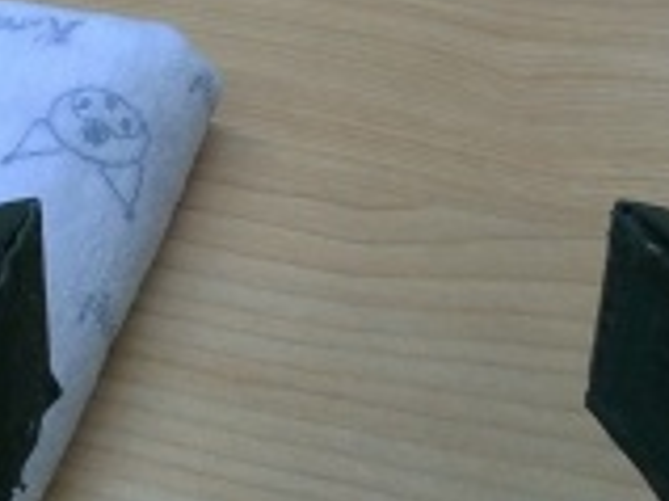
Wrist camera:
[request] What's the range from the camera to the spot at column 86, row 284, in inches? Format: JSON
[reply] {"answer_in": 6.5}
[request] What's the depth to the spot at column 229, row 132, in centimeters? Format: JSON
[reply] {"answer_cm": 22.0}
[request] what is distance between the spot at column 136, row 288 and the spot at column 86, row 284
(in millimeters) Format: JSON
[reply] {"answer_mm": 16}
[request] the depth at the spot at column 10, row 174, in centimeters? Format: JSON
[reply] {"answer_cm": 16.9}
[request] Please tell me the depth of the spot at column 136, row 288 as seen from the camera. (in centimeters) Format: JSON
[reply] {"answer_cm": 18.0}
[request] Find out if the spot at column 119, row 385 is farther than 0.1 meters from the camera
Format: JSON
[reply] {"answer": true}
